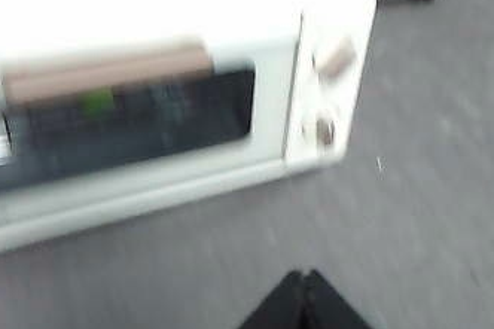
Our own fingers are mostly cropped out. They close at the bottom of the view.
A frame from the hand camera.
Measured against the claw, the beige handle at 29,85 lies left.
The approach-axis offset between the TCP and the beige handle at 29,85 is 30.9 centimetres.
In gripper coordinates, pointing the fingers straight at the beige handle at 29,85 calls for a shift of 17.3 centimetres to the left and 3.6 centimetres down.
